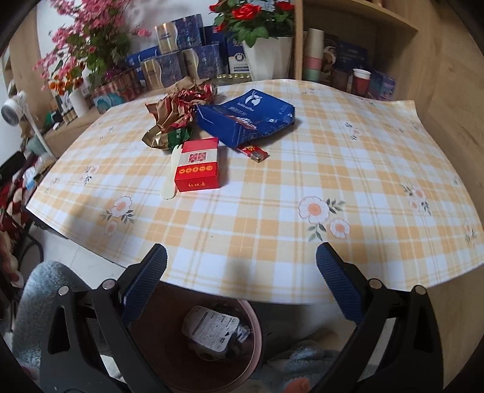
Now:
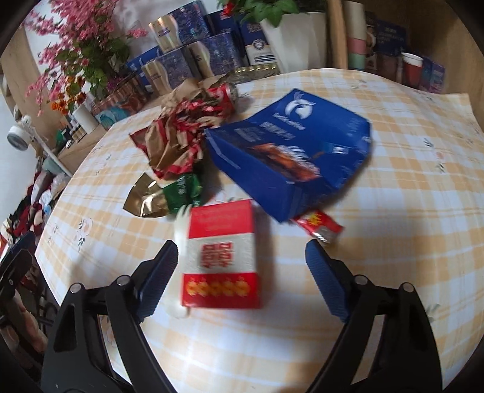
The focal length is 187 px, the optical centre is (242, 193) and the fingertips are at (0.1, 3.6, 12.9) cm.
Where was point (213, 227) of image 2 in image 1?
[196, 147]
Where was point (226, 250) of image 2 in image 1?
[202, 155]
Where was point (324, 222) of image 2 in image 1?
[256, 149]
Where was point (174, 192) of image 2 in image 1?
[173, 136]
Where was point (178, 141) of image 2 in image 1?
[178, 111]
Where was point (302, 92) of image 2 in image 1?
[257, 91]
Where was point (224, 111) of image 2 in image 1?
[207, 98]
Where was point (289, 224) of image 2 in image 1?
[238, 152]
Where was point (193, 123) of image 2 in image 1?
[188, 102]
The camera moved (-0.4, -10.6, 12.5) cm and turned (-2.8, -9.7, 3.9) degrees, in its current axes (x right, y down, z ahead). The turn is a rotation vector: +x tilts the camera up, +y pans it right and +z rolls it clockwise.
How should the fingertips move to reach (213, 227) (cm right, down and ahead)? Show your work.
In image 1: (196, 147)
Lens distortion: small
Corrected for the turn = (196, 147) rotated by (2.8, 9.7, -3.9) degrees = (225, 141)
Disparity in y = 141 − 227 = -86 px
Pixels from centre = 141 − 193 = -52 px
Depth = (focal length × move down − pixels from centre × move ahead) / disparity = (187 × (-10.6) − (-52) × 12.5) / (-86) = (-1982.2 − (-650)) / (-86) = -1332.2 / (-86) = 15.5 cm
Right of the camera = (x − centre x) × depth / focal length = (213 − 242) × 15.5 / 187 = -2.4 cm
Down from the camera = (y − centre y) × depth / focal length = (227 − 193) × 15.5 / 187 = 2.8 cm
Offset = (right, down, depth) − fingertips = (-2.4, 2.8, 15.5) − (0.1, 3.6, 12.9) = (-2.5, -0.8, 2.6) cm
Between the fingers? no
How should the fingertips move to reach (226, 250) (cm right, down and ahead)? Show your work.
In image 1: (202, 155)
Lens distortion: small
Corrected for the turn = (202, 155) rotated by (2.8, 9.7, -3.9) degrees = (231, 148)
Disparity in y = 148 − 250 = -102 px
Pixels from centre = 148 − 193 = -45 px
Depth = (focal length × move down − pixels from centre × move ahead) / disparity = (187 × (-10.6) − (-45) × 12.5) / (-102) = (-1982.2 − (-562.5)) / (-102) = -1419.7 / (-102) = 13.9 cm
Right of the camera ≈ -1.2 cm
Down from the camera ≈ 4.4 cm
Offset = (right, down, depth) − fingertips = (-1.2, 4.4, 13.9) − (0.1, 3.6, 12.9) = (-1.3, 0.8, 1.0) cm
Between the fingers? maybe
